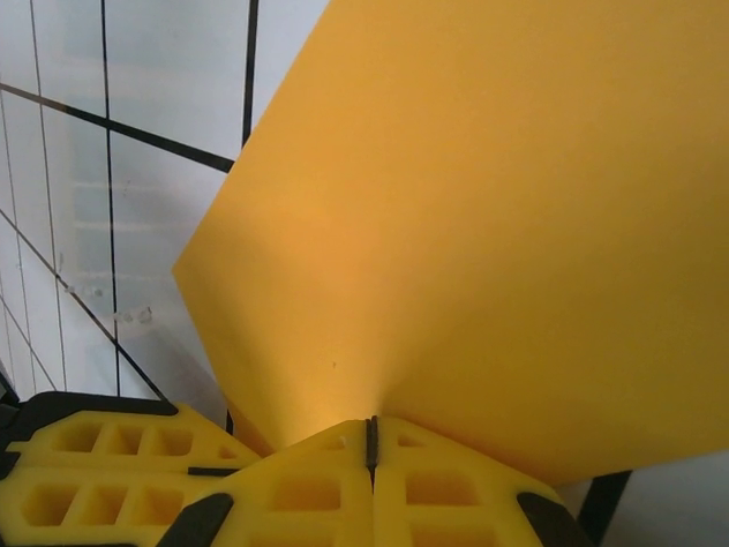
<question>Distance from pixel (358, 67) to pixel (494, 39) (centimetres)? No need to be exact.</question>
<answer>About 3 cm</answer>
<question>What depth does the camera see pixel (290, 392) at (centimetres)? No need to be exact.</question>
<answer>About 12 cm</answer>
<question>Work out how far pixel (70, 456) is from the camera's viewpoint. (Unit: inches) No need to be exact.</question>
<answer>About 4 in</answer>
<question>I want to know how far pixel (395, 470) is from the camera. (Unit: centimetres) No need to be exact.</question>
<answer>About 7 cm</answer>
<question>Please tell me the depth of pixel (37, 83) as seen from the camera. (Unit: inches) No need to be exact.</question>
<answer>About 10 in</answer>
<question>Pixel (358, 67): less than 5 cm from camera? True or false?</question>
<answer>False</answer>
